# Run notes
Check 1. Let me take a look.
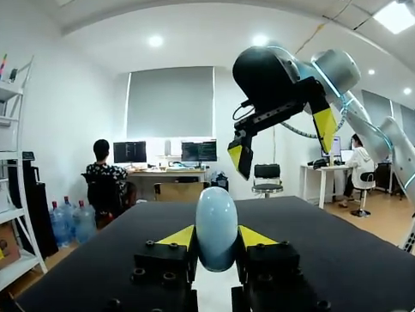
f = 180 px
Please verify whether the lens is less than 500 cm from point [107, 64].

yes

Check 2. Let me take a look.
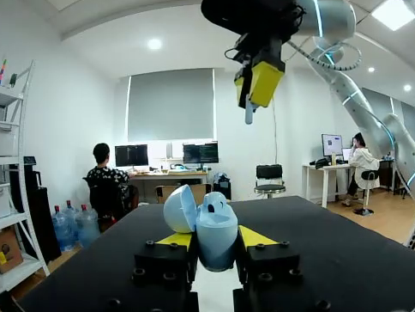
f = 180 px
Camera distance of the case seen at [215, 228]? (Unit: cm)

10

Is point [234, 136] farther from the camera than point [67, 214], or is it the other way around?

point [234, 136]

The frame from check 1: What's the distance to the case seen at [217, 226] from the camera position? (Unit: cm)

9

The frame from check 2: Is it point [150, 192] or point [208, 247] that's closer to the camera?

point [208, 247]

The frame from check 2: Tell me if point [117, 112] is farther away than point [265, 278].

yes

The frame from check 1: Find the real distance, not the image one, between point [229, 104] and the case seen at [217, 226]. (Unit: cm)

299

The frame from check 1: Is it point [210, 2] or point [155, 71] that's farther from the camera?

point [155, 71]

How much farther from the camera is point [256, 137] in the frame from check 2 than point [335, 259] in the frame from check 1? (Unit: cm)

268

